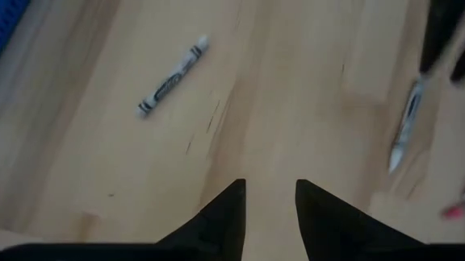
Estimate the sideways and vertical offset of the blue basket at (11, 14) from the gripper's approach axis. 7.5 in left; 3.2 in up
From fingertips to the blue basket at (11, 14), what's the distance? 9.4 in
